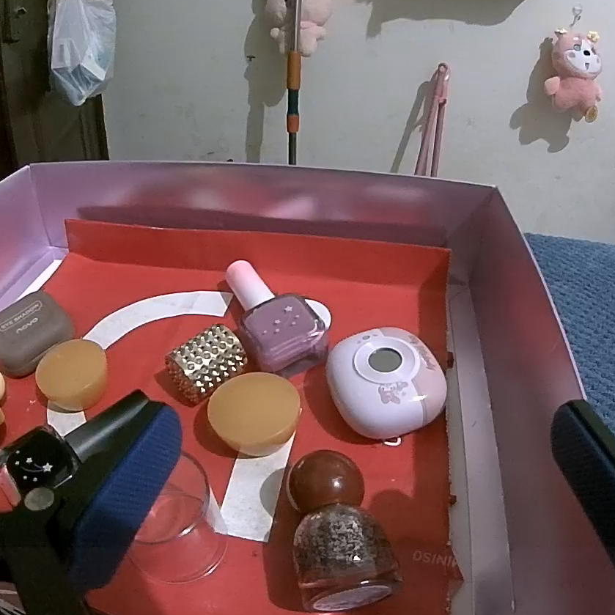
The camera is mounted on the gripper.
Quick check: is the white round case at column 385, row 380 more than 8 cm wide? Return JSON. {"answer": false}
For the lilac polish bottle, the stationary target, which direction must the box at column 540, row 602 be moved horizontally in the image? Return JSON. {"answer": "left"}
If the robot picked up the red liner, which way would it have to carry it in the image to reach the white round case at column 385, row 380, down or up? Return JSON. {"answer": "up"}
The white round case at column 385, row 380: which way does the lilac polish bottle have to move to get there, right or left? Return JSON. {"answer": "right"}
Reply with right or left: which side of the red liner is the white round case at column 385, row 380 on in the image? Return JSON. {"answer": "right"}
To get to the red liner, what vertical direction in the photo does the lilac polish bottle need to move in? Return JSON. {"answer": "down"}
